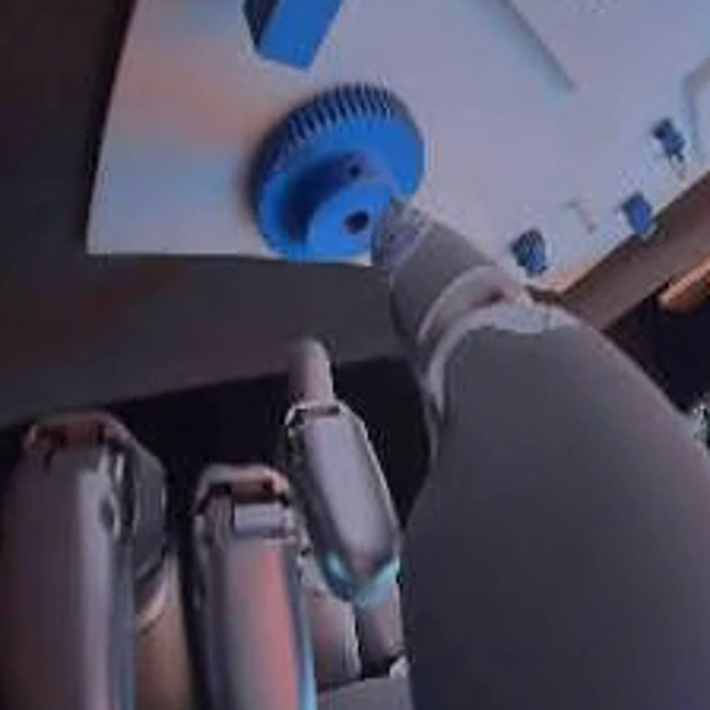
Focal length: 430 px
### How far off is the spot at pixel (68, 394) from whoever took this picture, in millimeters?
About 188 mm.

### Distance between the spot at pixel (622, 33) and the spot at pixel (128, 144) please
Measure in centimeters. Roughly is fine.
About 17 cm.

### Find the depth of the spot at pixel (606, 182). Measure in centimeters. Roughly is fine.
About 23 cm.

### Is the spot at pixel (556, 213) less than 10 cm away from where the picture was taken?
Nope.

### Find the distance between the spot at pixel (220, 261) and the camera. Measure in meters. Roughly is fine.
About 0.17 m.

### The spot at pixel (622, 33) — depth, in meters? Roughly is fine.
About 0.13 m.

